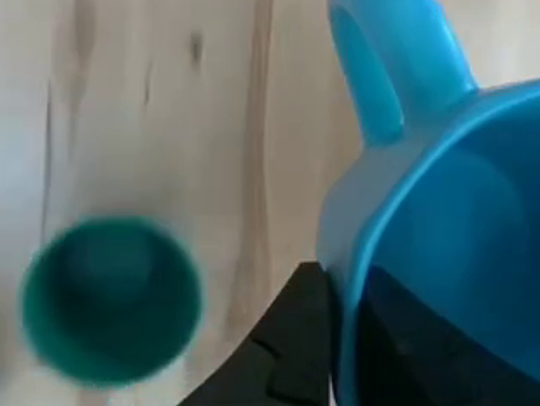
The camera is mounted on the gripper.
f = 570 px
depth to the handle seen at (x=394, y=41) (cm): 11.3
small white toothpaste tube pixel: not in the image
